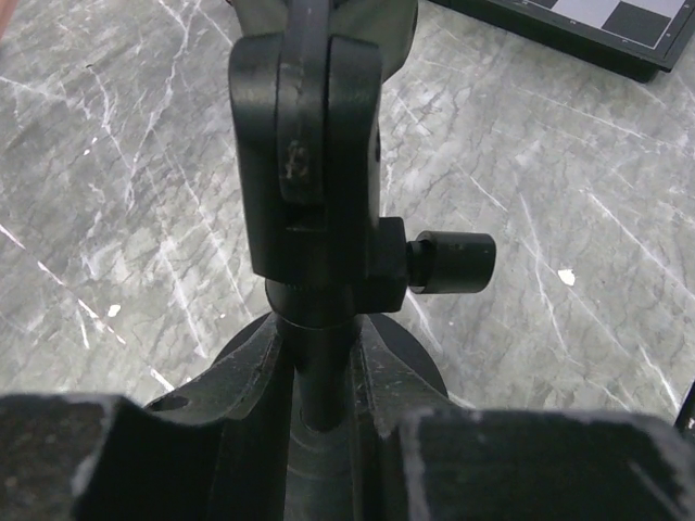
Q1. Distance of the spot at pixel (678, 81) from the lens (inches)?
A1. The depth is 12.3 inches.

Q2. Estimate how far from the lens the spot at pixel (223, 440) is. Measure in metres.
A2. Maybe 0.055 metres.

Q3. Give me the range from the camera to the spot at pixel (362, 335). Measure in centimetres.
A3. It's 11.6 centimetres away.

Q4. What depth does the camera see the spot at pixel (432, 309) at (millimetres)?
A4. 244 millimetres or so.

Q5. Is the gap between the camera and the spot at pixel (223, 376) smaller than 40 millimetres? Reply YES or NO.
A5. NO

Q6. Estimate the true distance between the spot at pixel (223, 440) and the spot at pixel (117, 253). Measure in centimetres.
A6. Close to 24.5 centimetres.

